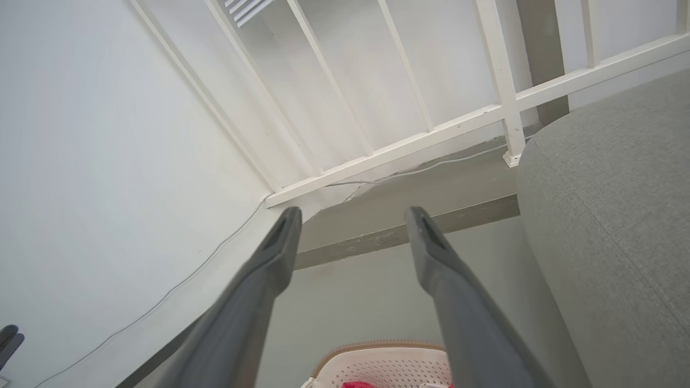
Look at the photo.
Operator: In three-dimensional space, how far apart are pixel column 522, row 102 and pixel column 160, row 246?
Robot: 112.4 cm.
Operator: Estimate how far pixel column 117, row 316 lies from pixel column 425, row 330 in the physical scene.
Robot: 95.3 cm.
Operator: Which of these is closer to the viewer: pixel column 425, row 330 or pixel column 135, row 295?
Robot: Pixel column 425, row 330.
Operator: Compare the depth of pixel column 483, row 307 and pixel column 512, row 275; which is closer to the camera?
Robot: Pixel column 483, row 307.
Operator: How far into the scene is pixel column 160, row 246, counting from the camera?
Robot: 84.3 cm.
